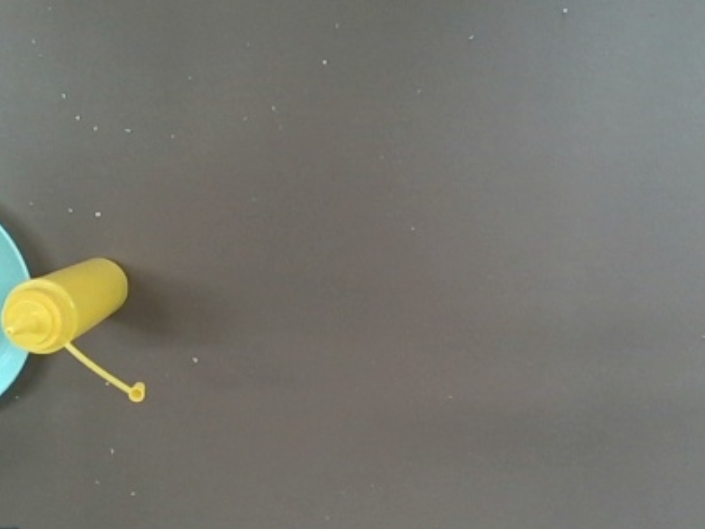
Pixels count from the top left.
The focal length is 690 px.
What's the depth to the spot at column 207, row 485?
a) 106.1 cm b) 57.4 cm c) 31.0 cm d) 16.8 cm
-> b
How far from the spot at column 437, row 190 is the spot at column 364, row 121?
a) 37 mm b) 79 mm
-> b
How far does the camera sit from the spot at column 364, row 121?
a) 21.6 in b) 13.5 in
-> a
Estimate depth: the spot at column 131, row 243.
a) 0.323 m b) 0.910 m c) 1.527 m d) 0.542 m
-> d
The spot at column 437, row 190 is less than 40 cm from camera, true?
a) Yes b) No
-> b
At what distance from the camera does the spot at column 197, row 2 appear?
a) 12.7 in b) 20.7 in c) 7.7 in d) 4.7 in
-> b
